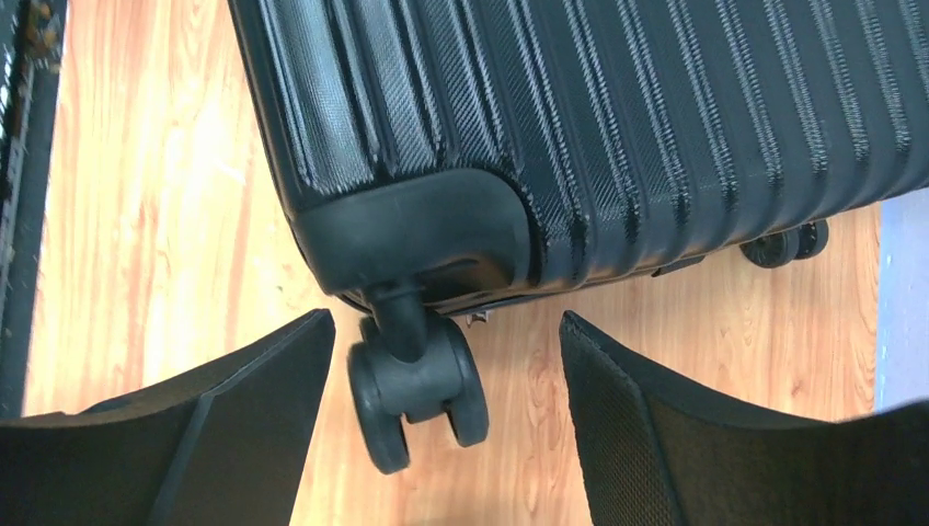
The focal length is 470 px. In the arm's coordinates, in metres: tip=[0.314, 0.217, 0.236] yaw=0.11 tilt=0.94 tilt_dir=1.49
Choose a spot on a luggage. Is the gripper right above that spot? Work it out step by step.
Luggage: pixel (527, 148)
Where the gripper would land: (431, 318)
Error right in the image: about 0.024 m
Error up in the image: about 0.054 m
Image right, in the arm's axes = (cos(yaw), sin(yaw)) = (cos(0.11), sin(0.11)) = (0.994, 0.110)
Image up, in the arm's axes = (-sin(yaw), cos(yaw)) = (-0.110, 0.994)
Move = error right * image right + error up * image up = 0.024 * (0.994, 0.110) + 0.054 * (-0.110, 0.994) = (0.018, 0.056) m
Goal = tip + move = (0.314, 0.217) + (0.018, 0.056) = (0.332, 0.273) m
Length of the move = sqrt(0.018^2 + 0.056^2) = 0.059 m
Lined up (within 0.02 m)? 0.059 >= 0.02, so no
